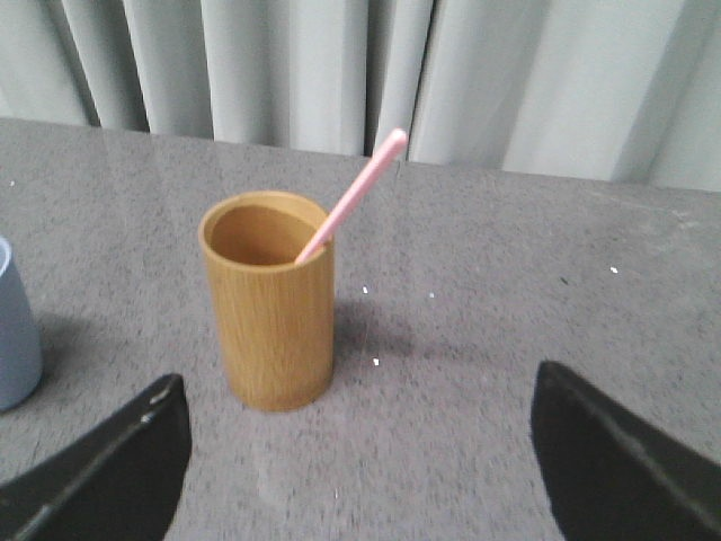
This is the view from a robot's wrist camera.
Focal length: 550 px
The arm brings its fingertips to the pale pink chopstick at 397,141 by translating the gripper 1.4 centimeters to the right, 3.1 centimeters up and 16.0 centimeters forward.
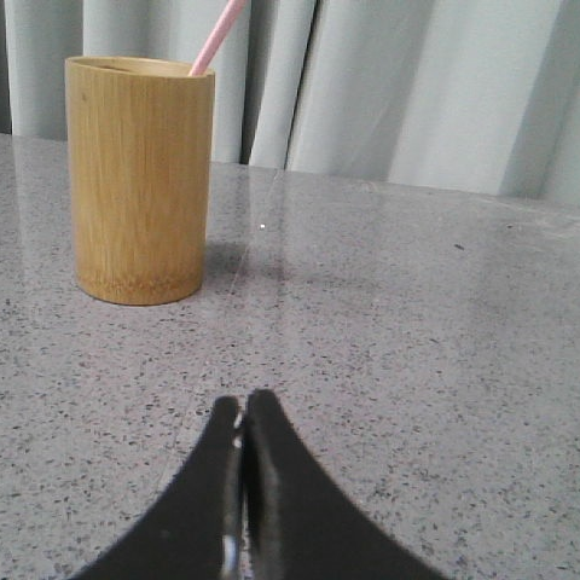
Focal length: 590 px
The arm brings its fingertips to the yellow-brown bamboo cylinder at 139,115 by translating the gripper 5.5 centimeters to the left, 4.2 centimeters up and 20.7 centimeters forward.
